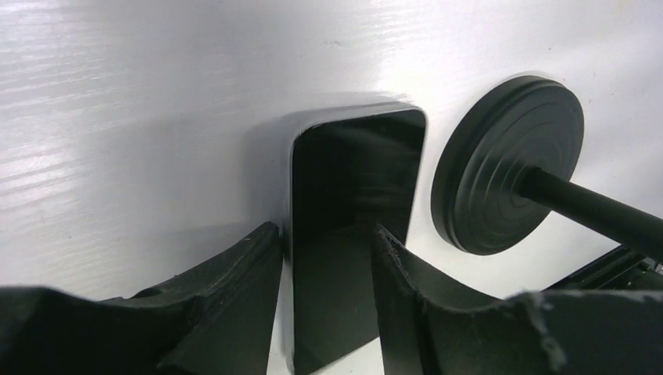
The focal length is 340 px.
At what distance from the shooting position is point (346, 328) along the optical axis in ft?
0.62

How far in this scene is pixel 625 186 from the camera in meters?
0.31

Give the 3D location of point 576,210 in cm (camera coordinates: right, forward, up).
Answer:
(12.3, 17.1, -1.0)

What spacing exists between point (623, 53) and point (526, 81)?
0.10 meters

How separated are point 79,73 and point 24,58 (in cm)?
1.2

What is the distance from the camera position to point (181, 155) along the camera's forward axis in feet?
0.39

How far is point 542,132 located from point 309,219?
0.14 metres

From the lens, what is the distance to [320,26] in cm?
12.3

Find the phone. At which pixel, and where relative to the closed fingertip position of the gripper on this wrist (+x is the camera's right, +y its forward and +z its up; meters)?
[352,180], offset (0.012, -0.001, 0.021)

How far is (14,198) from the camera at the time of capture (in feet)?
0.34

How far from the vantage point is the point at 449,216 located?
0.19 meters

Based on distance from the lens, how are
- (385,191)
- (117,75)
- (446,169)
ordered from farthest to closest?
(446,169)
(385,191)
(117,75)

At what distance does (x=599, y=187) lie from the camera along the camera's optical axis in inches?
11.28

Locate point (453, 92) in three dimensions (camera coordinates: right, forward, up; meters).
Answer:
(0.058, 0.165, 0.048)

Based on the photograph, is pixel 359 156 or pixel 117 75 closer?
pixel 117 75

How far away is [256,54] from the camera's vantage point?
116 millimetres

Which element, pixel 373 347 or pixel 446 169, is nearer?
pixel 446 169

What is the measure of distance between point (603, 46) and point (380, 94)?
0.16m
